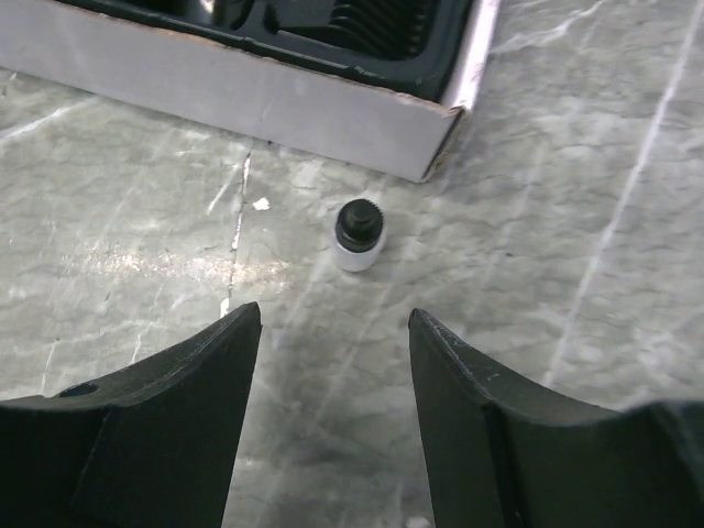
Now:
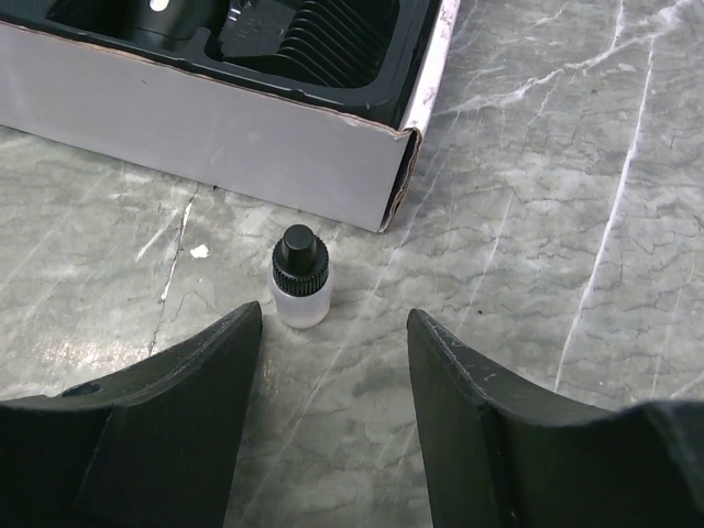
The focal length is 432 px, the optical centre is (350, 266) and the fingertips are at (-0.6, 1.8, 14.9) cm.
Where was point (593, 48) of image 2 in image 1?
out of view
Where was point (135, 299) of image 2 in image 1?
[211, 248]
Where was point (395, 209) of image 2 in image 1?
[436, 166]
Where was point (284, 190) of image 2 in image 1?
[335, 148]
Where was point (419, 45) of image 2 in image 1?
[467, 8]
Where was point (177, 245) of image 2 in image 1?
[241, 199]
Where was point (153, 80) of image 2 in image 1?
[223, 62]
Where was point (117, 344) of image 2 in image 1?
[201, 287]
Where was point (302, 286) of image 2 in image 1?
[359, 245]
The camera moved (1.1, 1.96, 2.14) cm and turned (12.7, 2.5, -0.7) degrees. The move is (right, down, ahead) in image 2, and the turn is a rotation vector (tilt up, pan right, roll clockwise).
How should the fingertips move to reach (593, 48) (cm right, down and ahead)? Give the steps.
Same point in image 1: out of view, so can't triangulate
Depth ≈ 22.5 cm
Right of the camera ≈ 12.9 cm
Down from the camera ≈ -11.5 cm
Offset = (right, down, depth) − fingertips = (12.9, -11.5, 22.5) − (-0.6, 1.8, 14.9) = (13.5, -13.3, 7.6) cm
If I closed now, would that point be between the fingertips? no
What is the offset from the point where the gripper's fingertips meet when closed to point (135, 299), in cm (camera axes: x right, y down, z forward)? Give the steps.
Same point in image 1: (211, 248)
Lens distortion: small
Without the rotation = (211, 248) rotated by (-12.7, -2.5, 0.7) degrees = (187, 343)
Parallax in x = 187 − 135 = 52 px
Pixels from centre = 187 − 350 = -163 px
Depth = (focal length × move right − pixels from centre × move ahead) ÷ parallax = (432 × 1.1 − (-163) × 2.14) ÷ 52 = (475.2 − (-348.82)) ÷ 52 = 824.02 ÷ 52 = 15.8 cm
Right of the camera = (x − centre x) × depth ÷ focal length = (135 − 350) × 15.8 ÷ 432 = -7.9 cm
Down from the camera = (y − centre y) × depth ÷ focal length = (299 − 266) × 15.8 ÷ 432 = 1.2 cm
Offset = (right, down, depth) − fingertips = (-7.9, 1.2, 15.8) − (-0.6, 1.8, 14.9) = (-7.3, -0.6, 0.9) cm
If I closed now, would that point be between the fingertips? no
